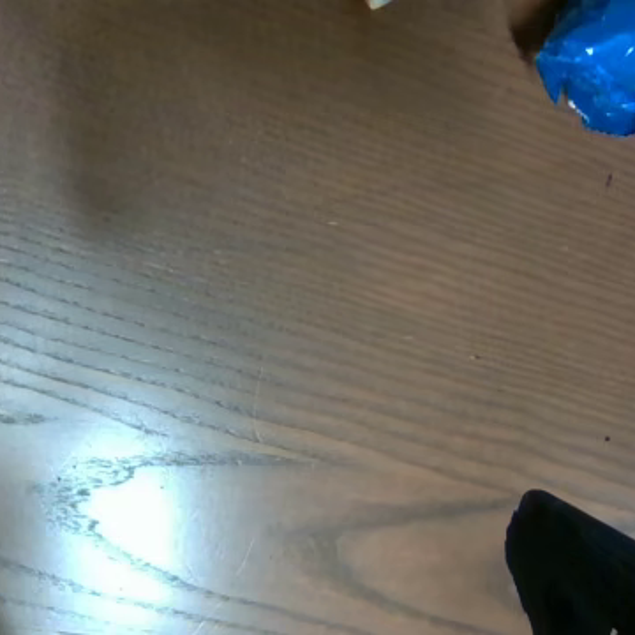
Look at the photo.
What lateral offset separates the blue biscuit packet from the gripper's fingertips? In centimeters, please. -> I'd say 12.6 cm to the right.
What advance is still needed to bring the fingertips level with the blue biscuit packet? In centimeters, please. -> 13.3 cm from the fingertips.
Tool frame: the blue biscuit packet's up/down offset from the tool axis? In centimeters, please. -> A correction of 7.2 cm up.
